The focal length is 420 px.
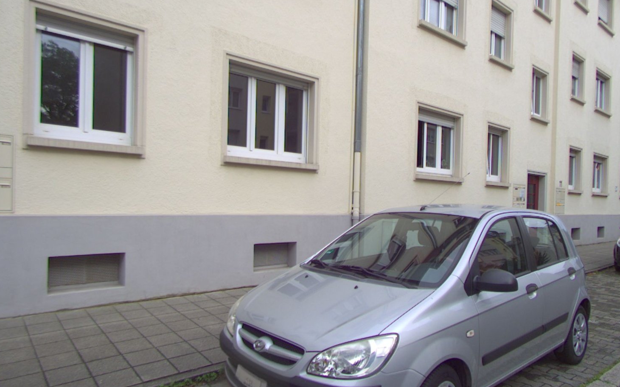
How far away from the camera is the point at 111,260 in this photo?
5.30 m

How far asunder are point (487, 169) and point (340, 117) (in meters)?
4.92

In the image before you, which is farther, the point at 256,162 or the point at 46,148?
the point at 256,162

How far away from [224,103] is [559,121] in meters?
11.8

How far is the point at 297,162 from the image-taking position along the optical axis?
6.91 m

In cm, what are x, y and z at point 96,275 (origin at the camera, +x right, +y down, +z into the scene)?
(-264, 97, 518)

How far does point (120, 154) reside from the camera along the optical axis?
5267mm

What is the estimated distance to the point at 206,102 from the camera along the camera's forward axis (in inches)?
236

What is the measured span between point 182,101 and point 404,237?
3453 millimetres

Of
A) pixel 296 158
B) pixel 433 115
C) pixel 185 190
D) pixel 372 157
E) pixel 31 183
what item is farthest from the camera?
pixel 433 115

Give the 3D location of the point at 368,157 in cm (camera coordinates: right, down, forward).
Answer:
(108, -65, 782)

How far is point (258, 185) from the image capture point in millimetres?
6527

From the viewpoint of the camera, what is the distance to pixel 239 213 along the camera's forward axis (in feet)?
20.5

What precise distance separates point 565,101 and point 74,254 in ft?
47.6

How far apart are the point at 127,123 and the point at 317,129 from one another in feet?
10.0

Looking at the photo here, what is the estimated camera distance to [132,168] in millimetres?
5345

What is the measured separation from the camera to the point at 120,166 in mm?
5248

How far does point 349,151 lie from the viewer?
307 inches

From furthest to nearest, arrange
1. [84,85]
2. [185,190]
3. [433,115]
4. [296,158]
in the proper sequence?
[433,115], [296,158], [185,190], [84,85]

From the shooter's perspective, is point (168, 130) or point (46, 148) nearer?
point (46, 148)

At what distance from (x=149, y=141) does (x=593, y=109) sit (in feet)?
52.5

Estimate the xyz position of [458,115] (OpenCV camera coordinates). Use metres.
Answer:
(3.46, -1.74, 9.88)

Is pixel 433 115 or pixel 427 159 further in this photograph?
pixel 427 159
